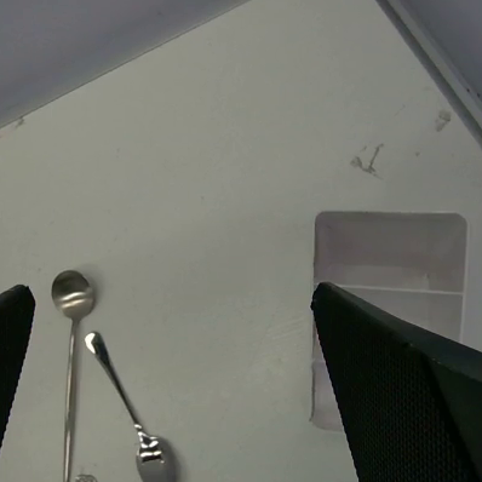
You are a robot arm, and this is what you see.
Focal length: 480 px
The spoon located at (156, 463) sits 336mm from the gripper's fingertips.
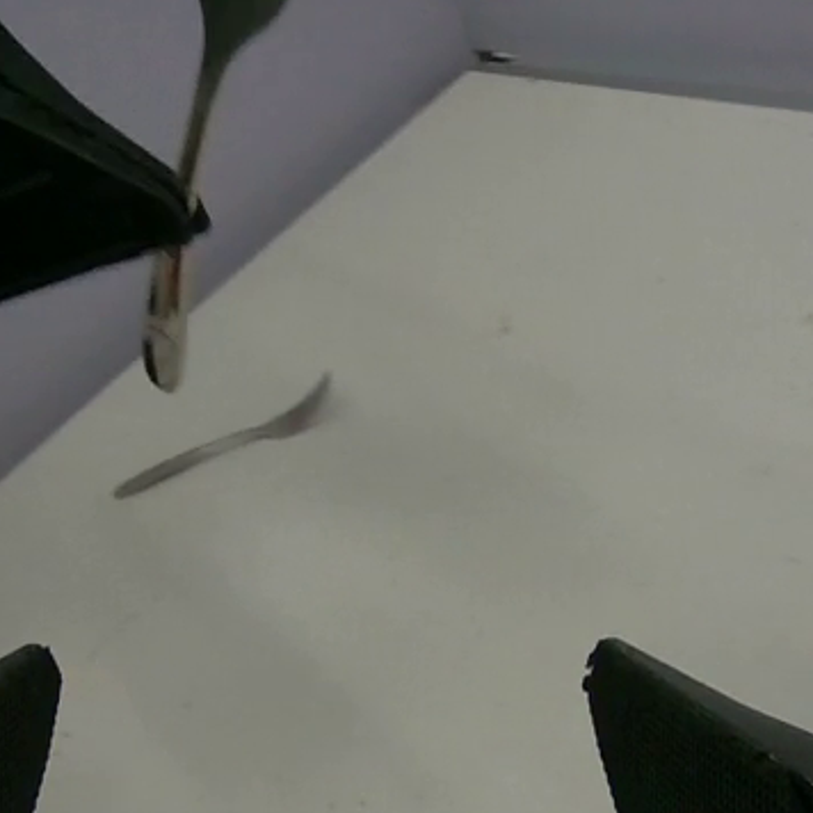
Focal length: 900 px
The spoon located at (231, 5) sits 129mm from the gripper's fingertips.
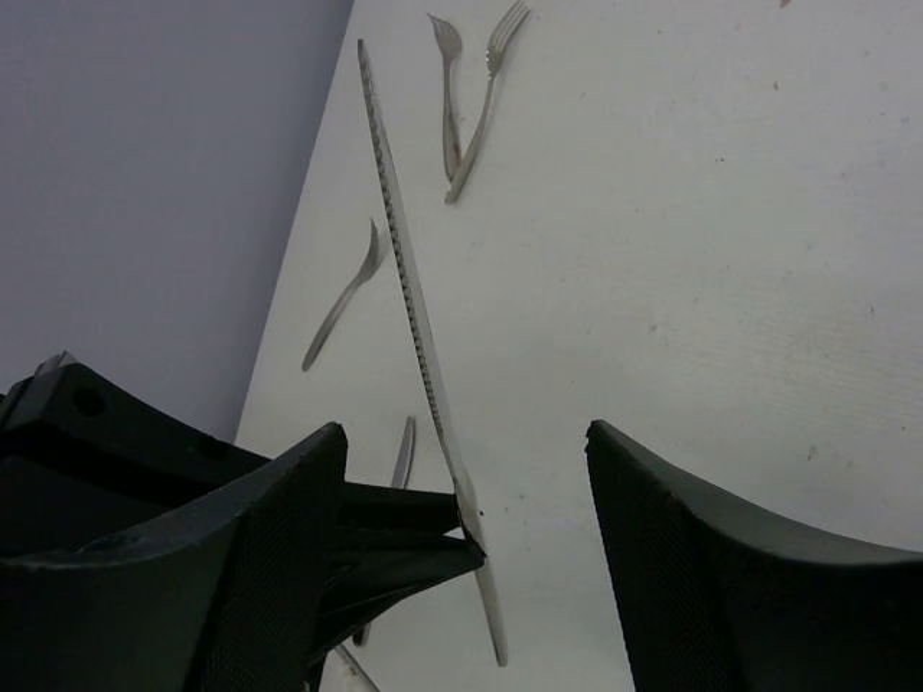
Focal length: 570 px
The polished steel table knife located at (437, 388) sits 289mm from the gripper's fingertips.
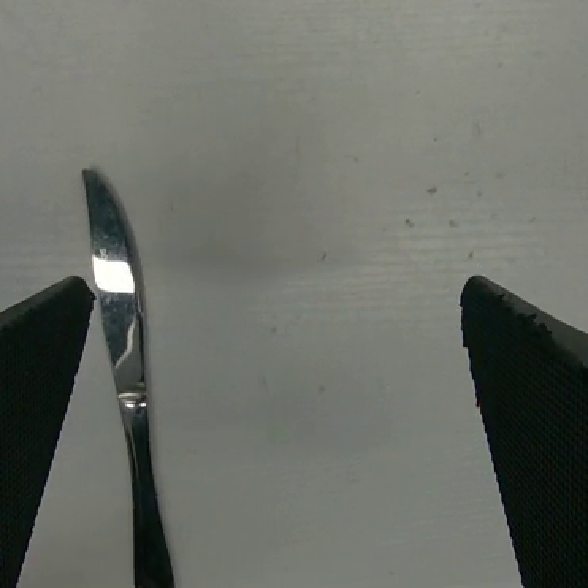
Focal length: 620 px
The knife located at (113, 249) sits 111mm from the gripper's fingertips.
